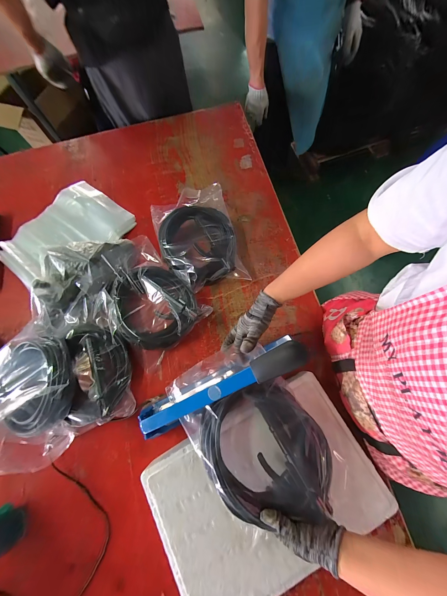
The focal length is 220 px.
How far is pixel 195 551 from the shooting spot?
0.39 metres

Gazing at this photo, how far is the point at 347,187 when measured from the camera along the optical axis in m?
1.53

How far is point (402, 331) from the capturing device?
0.789ft

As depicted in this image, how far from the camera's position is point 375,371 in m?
0.32

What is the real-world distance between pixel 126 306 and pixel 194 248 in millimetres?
241

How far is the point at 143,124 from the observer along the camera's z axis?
82.4cm

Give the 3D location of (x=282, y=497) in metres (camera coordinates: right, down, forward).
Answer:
(0.101, 0.343, 0.375)

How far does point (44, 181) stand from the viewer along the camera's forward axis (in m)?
0.80

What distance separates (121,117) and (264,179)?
61.7 centimetres

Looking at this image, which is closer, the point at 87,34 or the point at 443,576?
the point at 443,576

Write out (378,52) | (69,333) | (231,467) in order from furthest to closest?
(378,52), (69,333), (231,467)

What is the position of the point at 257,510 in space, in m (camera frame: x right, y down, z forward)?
(0.057, 0.357, 0.366)

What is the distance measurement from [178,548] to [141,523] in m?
0.11

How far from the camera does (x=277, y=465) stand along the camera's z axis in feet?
1.43

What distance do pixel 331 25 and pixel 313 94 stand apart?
228mm

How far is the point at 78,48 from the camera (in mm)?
689

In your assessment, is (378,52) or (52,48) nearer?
(52,48)

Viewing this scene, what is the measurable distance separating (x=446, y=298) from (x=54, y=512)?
79.7cm

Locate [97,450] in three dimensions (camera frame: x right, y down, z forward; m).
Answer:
(-0.295, 0.355, 0.508)

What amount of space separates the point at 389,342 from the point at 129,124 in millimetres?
1115

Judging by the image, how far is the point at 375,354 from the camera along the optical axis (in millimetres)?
314

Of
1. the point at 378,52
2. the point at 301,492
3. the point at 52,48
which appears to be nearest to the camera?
the point at 301,492

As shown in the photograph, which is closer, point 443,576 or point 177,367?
point 443,576
